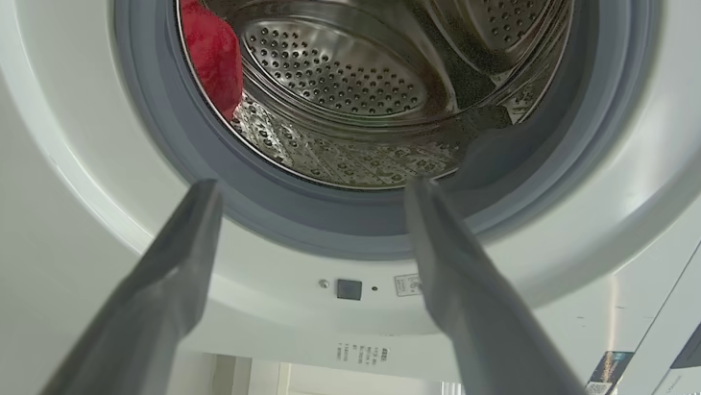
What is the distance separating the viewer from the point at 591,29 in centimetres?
29.2

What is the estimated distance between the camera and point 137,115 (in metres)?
0.354

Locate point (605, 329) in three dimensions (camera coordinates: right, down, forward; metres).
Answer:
(0.213, 0.110, 0.415)

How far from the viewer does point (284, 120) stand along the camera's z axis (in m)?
0.740

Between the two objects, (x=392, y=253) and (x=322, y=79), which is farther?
(x=322, y=79)

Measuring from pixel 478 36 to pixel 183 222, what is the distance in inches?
25.66

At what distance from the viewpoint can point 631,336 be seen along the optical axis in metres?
0.420

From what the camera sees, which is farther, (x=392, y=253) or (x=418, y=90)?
(x=418, y=90)

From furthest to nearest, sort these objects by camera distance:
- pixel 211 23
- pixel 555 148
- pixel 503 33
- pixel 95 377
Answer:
pixel 503 33 → pixel 211 23 → pixel 555 148 → pixel 95 377

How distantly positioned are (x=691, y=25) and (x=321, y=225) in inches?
11.47

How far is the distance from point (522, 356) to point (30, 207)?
44.2 cm

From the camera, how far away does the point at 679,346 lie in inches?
16.84

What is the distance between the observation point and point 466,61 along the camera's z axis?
694 mm

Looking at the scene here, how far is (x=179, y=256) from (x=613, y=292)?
39.0 centimetres

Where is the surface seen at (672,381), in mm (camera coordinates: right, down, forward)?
(297, 169, 457)

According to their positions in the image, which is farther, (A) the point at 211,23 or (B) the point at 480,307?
(A) the point at 211,23

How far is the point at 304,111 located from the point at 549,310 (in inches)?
19.35

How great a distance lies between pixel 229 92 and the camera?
1.550 ft

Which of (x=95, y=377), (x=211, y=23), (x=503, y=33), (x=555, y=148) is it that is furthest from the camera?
(x=503, y=33)

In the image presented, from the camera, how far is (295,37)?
702 millimetres

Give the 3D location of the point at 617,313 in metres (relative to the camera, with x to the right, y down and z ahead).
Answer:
(0.218, 0.095, 0.405)

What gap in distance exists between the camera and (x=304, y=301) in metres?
0.452

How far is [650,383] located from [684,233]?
185 mm
